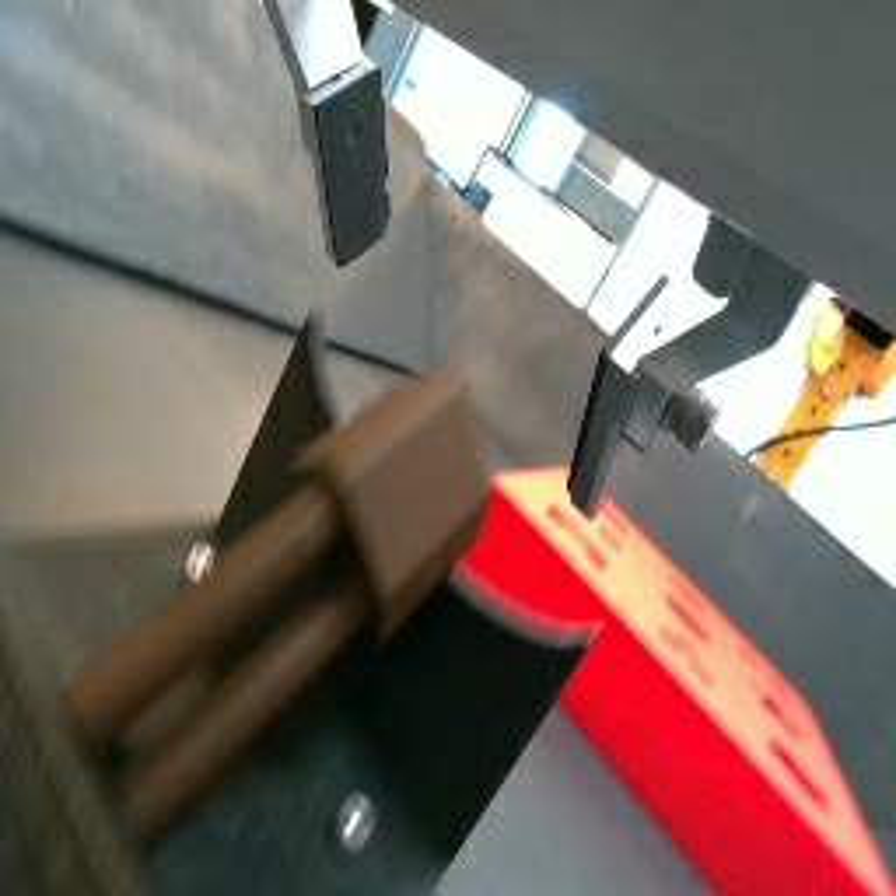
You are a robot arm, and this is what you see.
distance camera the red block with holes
about 26.2 centimetres

